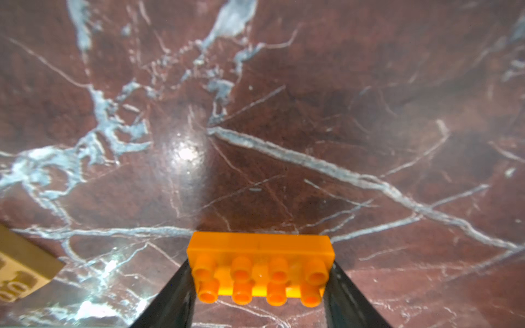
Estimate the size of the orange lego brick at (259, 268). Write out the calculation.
Physical span ≈ 6.1 cm
Endpoints: (190, 266), (328, 271)
Span in pixels = sqrt((328 - 190)^2 + (271 - 266)^2) = 138 px
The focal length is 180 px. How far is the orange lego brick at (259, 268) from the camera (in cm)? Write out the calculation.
Depth = focal length * physical span / span in pixels = 180 * 6.1 / 138 = 8.0 cm
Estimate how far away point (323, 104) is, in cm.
6.0
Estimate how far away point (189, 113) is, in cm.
6.4
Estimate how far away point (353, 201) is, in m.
0.077
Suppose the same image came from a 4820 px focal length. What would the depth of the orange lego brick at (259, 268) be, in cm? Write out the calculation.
Depth = focal length * physical span / span in pixels = 4820 * 6.1 / 138 = 213.1 cm
